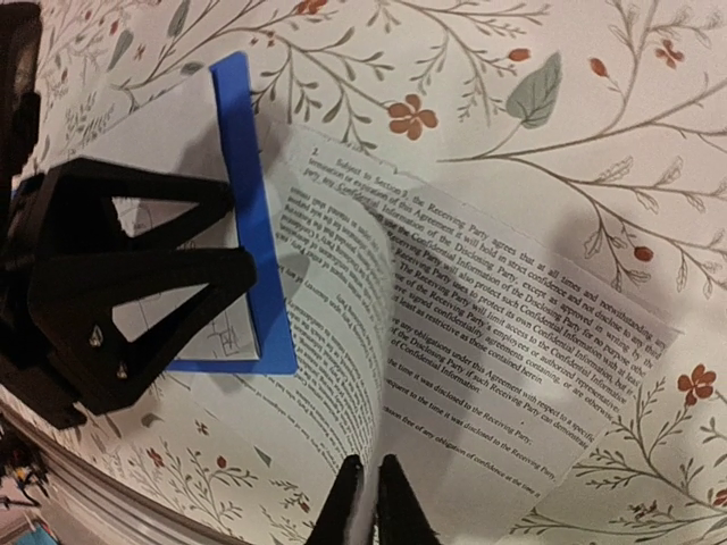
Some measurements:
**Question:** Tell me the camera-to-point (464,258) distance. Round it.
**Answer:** 6 inches.

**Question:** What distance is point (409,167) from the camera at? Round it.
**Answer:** Approximately 6 inches.

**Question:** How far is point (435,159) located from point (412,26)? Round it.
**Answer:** That's roughly 2 inches.

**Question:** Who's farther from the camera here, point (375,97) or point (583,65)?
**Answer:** I think point (375,97).

